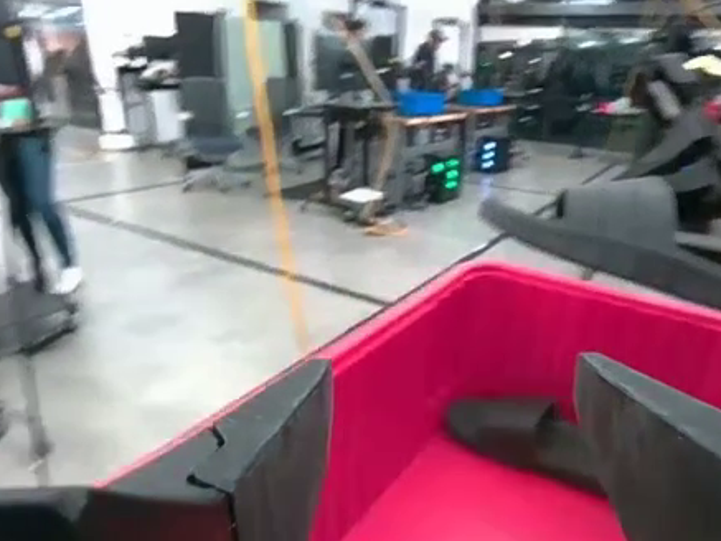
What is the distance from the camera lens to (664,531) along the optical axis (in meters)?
0.071

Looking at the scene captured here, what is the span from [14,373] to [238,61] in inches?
164.78

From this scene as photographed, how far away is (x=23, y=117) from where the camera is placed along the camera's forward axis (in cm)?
228.8

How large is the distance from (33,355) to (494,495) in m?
2.545

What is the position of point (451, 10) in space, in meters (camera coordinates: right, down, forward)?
(1.037, -2.936, 5.995)

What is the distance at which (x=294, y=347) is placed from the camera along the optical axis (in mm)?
2587

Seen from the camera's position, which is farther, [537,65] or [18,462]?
[537,65]

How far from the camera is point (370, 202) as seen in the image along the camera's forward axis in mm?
4439

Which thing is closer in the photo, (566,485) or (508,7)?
(566,485)

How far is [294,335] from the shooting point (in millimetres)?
2691

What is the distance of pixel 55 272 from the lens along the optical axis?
3.075 m

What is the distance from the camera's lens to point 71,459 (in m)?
1.877

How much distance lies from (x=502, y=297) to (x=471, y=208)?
437.8cm

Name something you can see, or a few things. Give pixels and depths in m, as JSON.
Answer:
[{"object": "black slide", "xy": [518, 434], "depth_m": 0.586}]

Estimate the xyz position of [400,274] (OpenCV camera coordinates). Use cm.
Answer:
(26.3, 2.7, 343.9)

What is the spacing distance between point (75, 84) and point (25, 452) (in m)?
5.210

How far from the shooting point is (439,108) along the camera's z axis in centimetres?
509.4

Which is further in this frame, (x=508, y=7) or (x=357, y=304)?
(x=508, y=7)
